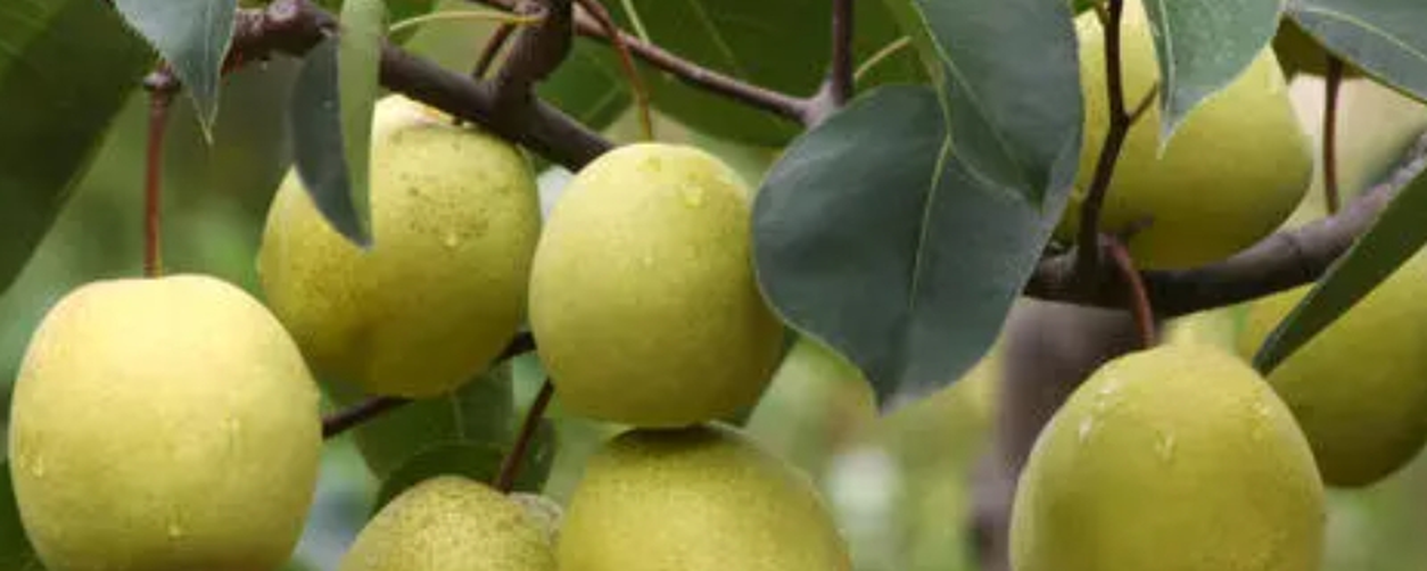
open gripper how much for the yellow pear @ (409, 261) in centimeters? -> around 7.4 centimetres
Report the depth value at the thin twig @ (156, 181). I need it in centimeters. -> around 118.5 centimetres
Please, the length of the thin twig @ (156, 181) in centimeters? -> around 4.6 centimetres
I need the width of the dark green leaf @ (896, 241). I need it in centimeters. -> around 6.4 centimetres
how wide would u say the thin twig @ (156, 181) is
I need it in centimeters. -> around 0.4 centimetres
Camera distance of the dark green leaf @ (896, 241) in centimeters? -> around 111.6 centimetres
